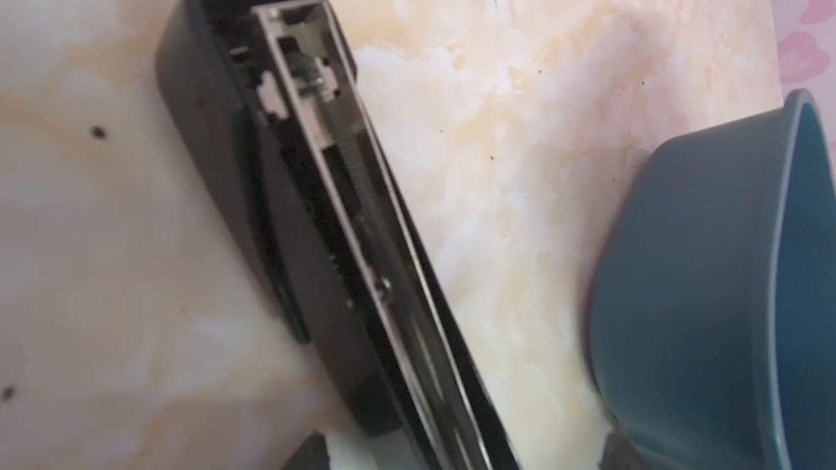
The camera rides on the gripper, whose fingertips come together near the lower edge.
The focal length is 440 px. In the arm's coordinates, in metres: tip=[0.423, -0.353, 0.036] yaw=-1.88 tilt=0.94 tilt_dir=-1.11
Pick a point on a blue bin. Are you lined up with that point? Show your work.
Blue bin: at (734, 291)
Where the gripper would land, going straight down: (458, 460)
Gap right in the picture ≈ 0.079 m
Gap up in the picture ≈ 0.031 m
Picture right, in the arm's axes = (cos(yaw), sin(yaw)) = (cos(-1.88), sin(-1.88)) = (-0.304, -0.953)
Picture up, in the arm's axes = (-sin(yaw), cos(yaw)) = (0.953, -0.304)
Move = gap right × picture right + gap up × picture up = 0.079 × (-0.304, -0.953) + 0.031 × (0.953, -0.304) = (0.006, -0.085) m
Target = tip + move = (0.423, -0.353) + (0.006, -0.085) = (0.429, -0.438) m
Distance to move = √(0.006² + (-0.085)²) = 0.085 m
Lined up (within 0.02 m)? 0.085 ≥ 0.02, so no
